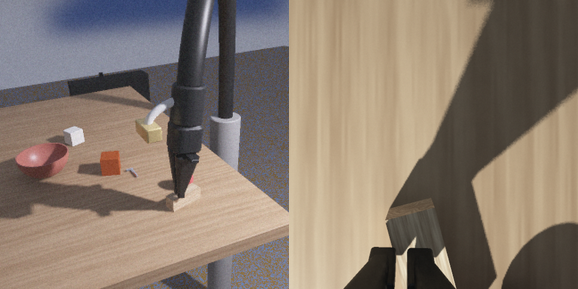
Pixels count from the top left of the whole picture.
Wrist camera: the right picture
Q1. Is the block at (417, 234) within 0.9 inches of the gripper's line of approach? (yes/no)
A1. Yes.

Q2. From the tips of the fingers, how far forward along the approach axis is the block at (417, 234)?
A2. 6 millimetres.

